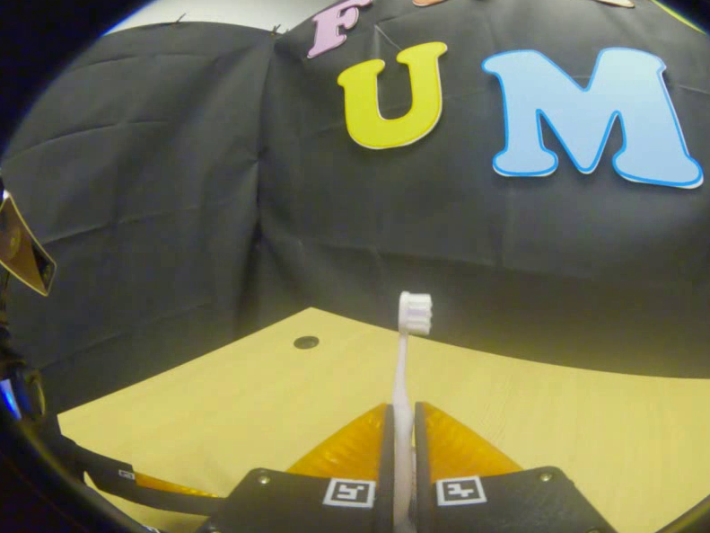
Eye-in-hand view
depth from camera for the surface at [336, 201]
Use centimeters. 72.9 centimeters.
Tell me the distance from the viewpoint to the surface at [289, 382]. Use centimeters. 42.5 centimeters.
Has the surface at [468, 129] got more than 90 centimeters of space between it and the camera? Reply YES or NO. NO.
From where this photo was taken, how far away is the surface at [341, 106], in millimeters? 657 millimeters.
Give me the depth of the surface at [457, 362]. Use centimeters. 41.7 centimeters.
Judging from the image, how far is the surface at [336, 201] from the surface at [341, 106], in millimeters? 299 millimeters.
